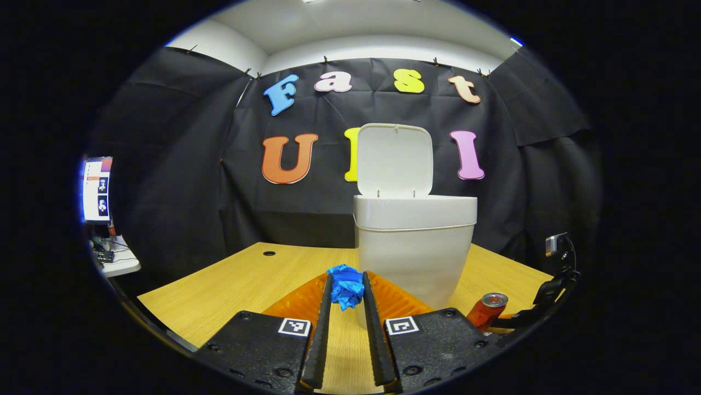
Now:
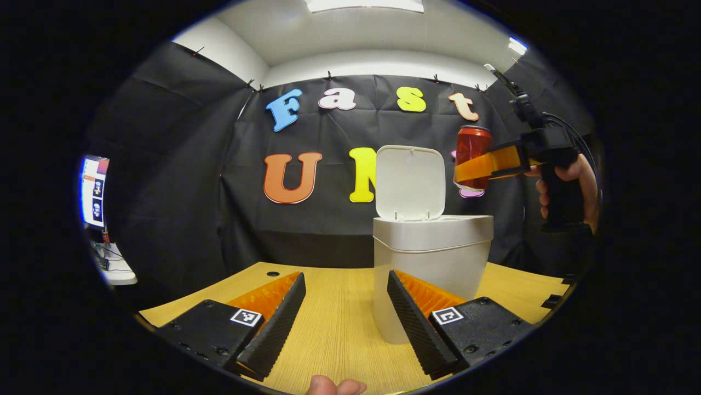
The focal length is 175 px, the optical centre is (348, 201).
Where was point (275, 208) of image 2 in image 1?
[272, 189]
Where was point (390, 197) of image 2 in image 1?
[372, 175]
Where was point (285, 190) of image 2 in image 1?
[282, 171]
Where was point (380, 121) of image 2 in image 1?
[376, 102]
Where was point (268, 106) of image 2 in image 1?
[266, 92]
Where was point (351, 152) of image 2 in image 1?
[346, 132]
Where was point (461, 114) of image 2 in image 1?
[462, 96]
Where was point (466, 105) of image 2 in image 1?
[467, 88]
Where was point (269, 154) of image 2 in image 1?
[267, 137]
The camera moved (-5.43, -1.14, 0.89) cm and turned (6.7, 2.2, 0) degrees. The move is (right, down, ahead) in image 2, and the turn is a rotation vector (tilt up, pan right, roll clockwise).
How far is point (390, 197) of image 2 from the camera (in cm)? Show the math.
Match in image 1: (372, 175)
Lens distortion: small
Without the rotation = (372, 175) rotated by (-6.7, -2.2, 0) degrees = (365, 196)
Parallax in x = 365 - 390 = -25 px
Pixels from centre = 365 - 348 = 17 px
Depth = (focal length * move right - pixels from centre * move ahead) / parallax = (175 * (-5.43) - 17 * 0.89) / (-25) = (-950.25 - 15.13) / (-25) = -965.38 / (-25) = 38.6 cm
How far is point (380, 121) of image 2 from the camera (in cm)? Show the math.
Match in image 1: (376, 102)
Lens distortion: too large to triangulate
Depth by eye ≈ 85.8 cm
